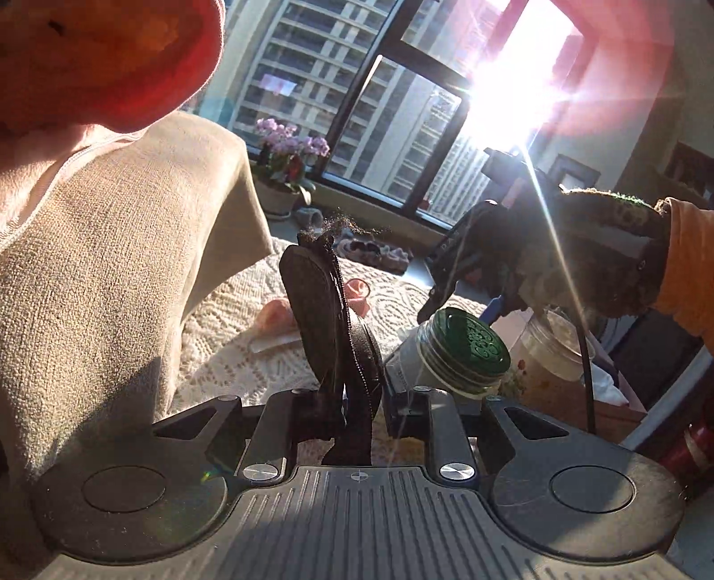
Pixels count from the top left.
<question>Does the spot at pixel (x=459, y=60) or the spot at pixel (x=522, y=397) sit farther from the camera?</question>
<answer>spot at pixel (x=459, y=60)</answer>
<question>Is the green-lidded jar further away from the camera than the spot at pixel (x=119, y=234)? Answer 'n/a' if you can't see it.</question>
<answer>Yes.</answer>
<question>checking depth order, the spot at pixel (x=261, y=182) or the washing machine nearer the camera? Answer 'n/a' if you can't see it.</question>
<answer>n/a</answer>
